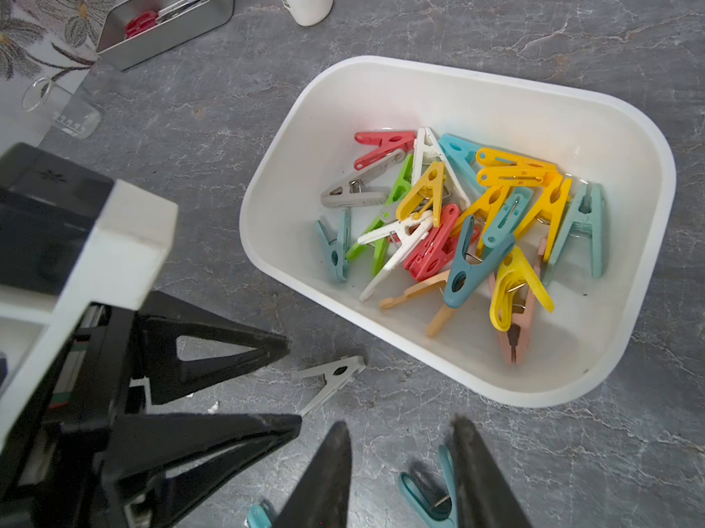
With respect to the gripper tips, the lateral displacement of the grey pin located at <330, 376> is 5 centimetres to the left.
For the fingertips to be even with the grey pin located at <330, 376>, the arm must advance 12 centimetres.
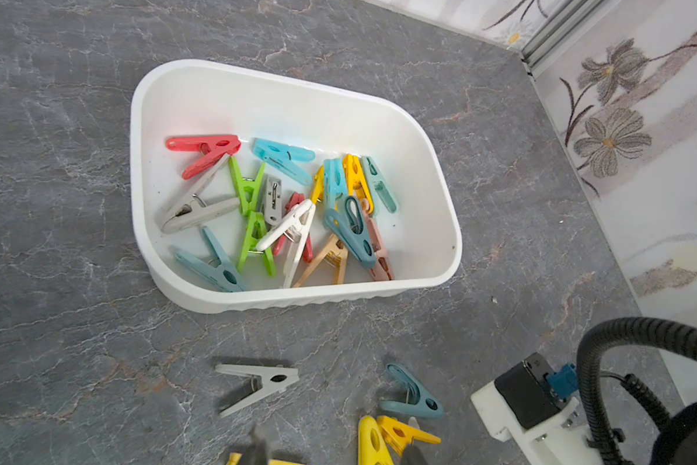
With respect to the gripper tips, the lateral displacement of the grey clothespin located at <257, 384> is 5 centimetres to the left.
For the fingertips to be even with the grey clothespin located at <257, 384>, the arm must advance 13 centimetres.
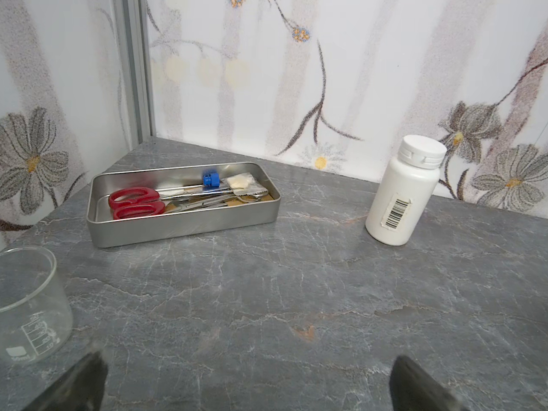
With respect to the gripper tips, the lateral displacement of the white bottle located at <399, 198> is 16 centimetres to the right.
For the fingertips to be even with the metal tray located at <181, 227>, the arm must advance 19 centimetres.
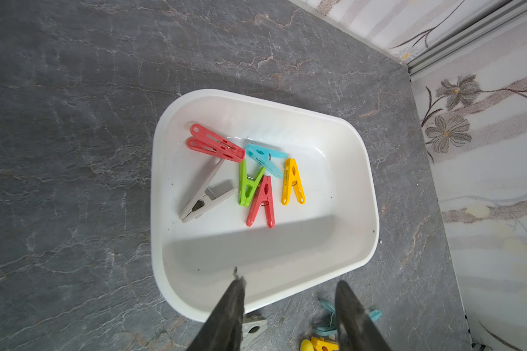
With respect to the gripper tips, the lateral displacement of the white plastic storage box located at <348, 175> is 8 centimetres to the right.
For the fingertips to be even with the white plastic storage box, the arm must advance 19 centimetres.
